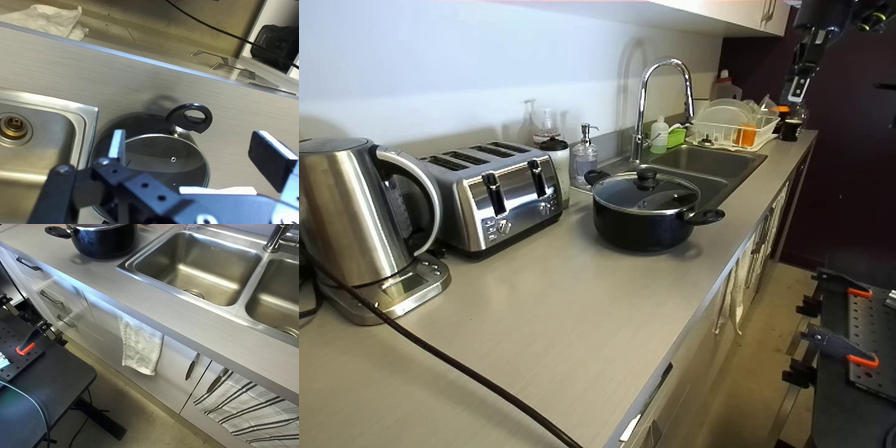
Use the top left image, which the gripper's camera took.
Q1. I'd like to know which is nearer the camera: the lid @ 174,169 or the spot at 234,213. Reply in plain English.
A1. Between the lid @ 174,169 and the spot at 234,213, the one more in the foreground is the spot at 234,213.

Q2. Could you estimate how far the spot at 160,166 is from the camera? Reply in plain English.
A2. The spot at 160,166 is at a depth of 446 mm.

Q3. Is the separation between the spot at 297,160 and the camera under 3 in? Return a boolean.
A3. False

